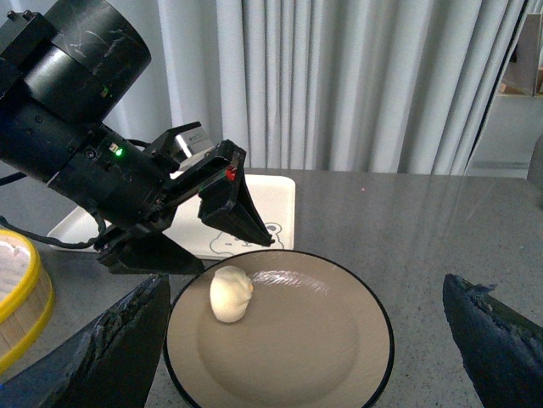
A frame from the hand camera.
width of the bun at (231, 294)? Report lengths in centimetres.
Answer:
4.4 centimetres
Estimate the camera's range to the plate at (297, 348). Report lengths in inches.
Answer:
13.6 inches
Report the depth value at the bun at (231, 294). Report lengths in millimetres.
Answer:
350 millimetres
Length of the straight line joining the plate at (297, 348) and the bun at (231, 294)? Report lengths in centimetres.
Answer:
8.7 centimetres
